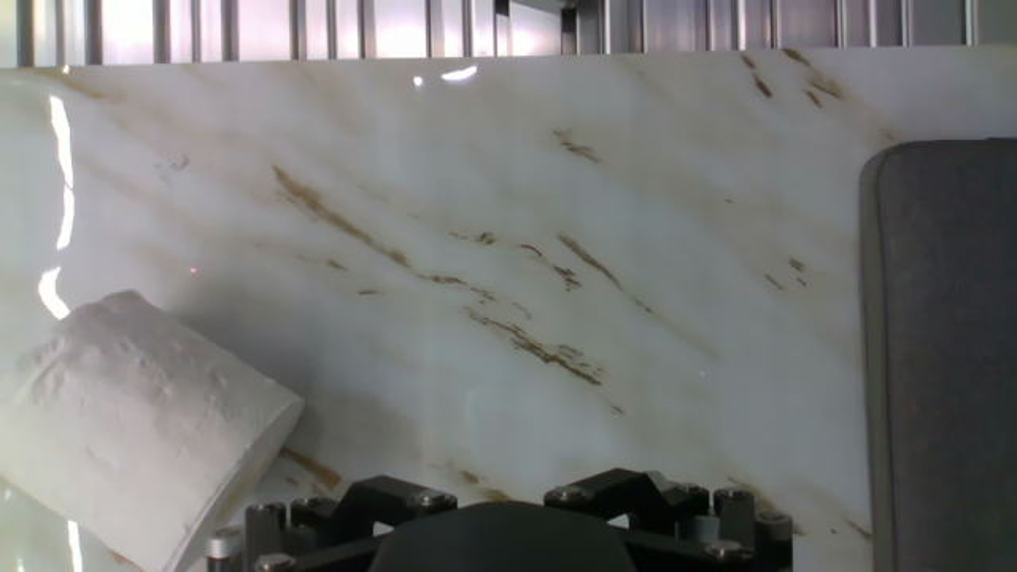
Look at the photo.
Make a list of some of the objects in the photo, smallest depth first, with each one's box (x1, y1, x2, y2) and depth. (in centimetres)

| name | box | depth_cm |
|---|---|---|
| white paper roll | [0, 291, 304, 572] | 32.3 |
| dark gray mat | [861, 140, 1017, 572] | 40.5 |

